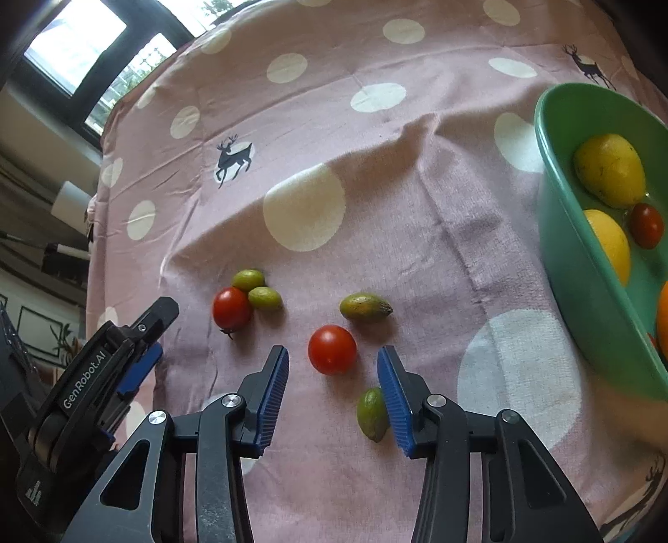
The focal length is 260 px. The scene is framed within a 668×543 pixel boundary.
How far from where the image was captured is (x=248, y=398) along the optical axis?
82 mm

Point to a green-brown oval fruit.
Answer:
(364, 307)

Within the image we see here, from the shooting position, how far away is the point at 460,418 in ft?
0.220

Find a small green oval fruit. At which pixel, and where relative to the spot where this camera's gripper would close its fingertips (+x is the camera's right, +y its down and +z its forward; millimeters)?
[370,414], offset (18, 28, -11)

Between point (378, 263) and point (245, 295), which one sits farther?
point (245, 295)

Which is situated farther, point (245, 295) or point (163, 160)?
point (163, 160)

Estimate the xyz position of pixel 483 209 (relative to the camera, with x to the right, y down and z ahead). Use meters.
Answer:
(0.080, -0.040, 0.115)

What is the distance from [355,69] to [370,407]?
0.398 metres

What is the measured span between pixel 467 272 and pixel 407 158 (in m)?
0.093

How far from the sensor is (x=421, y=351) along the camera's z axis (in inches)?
5.05

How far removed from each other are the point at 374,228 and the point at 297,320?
82 millimetres

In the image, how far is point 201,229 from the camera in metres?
0.228

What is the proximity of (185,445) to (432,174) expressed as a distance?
0.184 meters

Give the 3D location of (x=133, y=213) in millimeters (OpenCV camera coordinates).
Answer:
(-338, -122, 330)

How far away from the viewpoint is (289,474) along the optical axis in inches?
5.31

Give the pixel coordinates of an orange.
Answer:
(662,318)

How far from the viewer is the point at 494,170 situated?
136 millimetres

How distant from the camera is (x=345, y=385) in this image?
0.145 metres

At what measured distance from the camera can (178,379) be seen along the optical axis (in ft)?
0.598

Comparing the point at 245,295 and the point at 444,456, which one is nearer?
the point at 444,456
